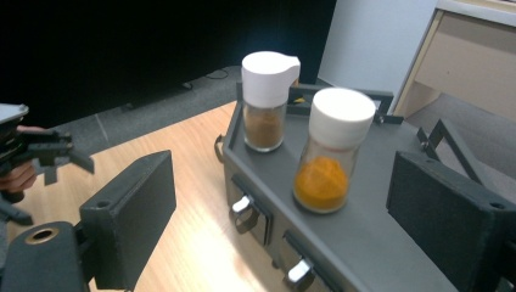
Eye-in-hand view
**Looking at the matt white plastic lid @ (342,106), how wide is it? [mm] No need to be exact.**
51 millimetres

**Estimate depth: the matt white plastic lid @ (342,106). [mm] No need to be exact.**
236 millimetres

